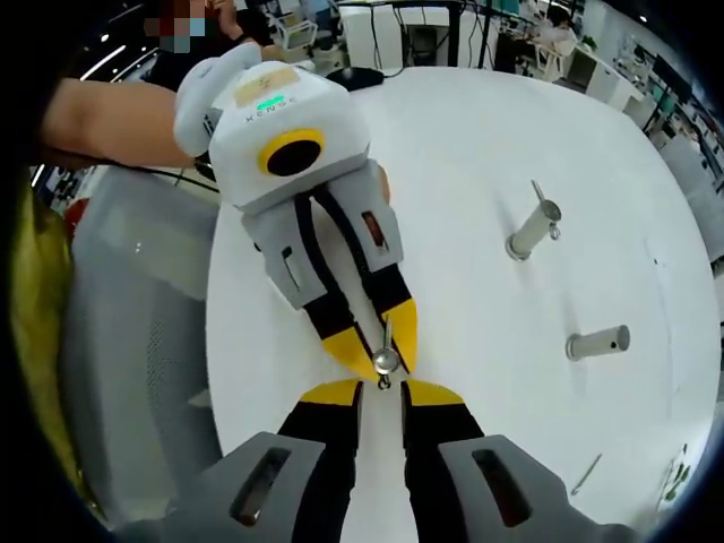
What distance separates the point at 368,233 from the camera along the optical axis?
0.410 feet

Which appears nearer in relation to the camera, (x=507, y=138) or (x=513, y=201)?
(x=513, y=201)

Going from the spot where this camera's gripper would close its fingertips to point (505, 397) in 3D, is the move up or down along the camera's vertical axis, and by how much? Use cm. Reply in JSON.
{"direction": "down", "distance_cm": 3.0}

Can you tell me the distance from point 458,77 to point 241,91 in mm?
436

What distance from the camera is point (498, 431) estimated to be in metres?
0.136

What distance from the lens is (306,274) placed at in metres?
0.119

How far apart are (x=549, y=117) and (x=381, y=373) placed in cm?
46.0

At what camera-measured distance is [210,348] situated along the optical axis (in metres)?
0.179

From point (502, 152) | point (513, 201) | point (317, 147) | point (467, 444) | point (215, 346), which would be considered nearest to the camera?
point (467, 444)

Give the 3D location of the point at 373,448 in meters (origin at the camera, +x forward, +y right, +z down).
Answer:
(0.143, 0.000, 0.125)

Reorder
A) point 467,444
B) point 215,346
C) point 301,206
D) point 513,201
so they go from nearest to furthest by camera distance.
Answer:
point 467,444 < point 301,206 < point 215,346 < point 513,201

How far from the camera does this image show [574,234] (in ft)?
0.600

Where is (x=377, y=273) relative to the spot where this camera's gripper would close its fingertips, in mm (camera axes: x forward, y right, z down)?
(2, -2, -64)

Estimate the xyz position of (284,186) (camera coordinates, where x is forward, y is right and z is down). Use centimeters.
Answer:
(9.1, -3.7, -3.8)

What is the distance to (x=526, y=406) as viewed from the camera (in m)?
0.139

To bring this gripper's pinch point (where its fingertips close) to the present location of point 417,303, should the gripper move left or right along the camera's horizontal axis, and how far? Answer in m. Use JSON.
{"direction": "right", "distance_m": 0.029}

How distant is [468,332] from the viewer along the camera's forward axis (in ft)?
0.546

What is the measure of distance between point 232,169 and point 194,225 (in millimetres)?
245

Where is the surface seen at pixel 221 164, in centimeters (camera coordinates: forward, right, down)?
(6.3, -5.2, -3.8)

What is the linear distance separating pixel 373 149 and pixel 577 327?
0.900 feet

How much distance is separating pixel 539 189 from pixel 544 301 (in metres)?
0.093

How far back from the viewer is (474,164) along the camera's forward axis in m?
0.222

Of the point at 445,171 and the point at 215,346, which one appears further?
the point at 445,171

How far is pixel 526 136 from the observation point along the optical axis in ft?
0.779

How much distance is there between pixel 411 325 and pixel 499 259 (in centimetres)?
10.9

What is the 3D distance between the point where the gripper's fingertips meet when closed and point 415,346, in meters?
0.030
